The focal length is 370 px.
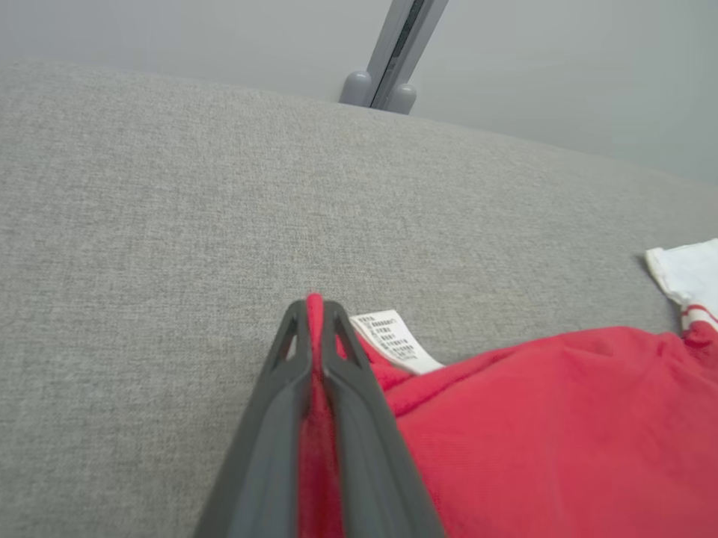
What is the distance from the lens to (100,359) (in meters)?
0.110

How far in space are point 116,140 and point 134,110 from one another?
0.030m

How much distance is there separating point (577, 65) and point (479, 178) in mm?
489

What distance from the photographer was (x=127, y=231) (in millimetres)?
142

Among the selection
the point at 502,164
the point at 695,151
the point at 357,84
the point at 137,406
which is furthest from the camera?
the point at 695,151

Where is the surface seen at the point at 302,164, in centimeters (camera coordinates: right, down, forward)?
(-3.2, -5.8, 20.5)

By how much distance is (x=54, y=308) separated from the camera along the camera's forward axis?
0.114 metres

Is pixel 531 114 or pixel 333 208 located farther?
pixel 531 114

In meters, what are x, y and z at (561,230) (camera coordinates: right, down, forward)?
(0.129, -0.024, 0.247)

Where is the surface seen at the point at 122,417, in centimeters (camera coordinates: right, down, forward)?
(-7.3, 4.6, 10.3)

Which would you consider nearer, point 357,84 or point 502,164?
point 502,164

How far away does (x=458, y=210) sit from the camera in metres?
0.223

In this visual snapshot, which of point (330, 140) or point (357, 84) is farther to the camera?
point (357, 84)

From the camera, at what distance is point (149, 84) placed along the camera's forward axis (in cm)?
21.1

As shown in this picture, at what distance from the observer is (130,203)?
15.0cm

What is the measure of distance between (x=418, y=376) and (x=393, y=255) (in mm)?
64

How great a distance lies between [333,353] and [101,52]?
58.1 centimetres

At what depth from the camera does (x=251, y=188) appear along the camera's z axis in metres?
0.179

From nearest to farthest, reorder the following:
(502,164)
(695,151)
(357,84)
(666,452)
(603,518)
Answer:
(603,518) < (666,452) < (502,164) < (357,84) < (695,151)

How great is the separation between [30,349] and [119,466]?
1.92 inches

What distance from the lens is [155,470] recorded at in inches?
3.89

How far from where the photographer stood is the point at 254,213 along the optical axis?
17.0 centimetres

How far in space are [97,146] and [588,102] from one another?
741mm
